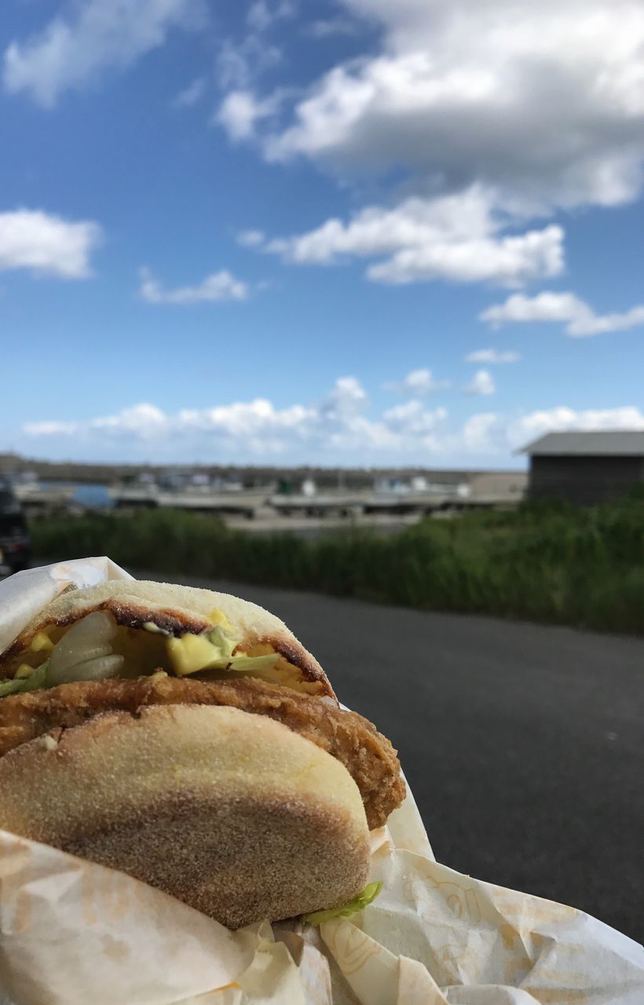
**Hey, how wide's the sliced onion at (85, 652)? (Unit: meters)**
0.015

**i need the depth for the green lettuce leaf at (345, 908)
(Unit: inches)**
11.5

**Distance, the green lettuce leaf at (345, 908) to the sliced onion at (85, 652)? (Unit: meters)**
0.096

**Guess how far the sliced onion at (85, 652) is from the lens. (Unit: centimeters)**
27.1

